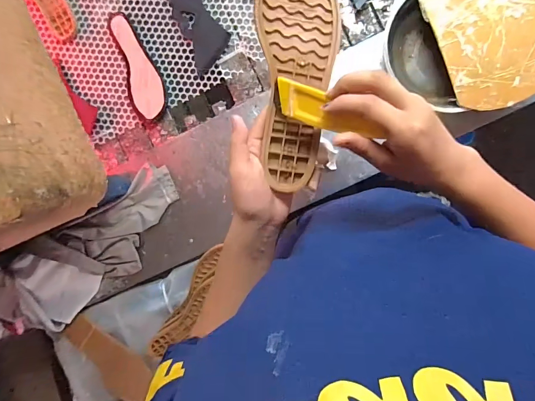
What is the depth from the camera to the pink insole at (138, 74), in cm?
69.9
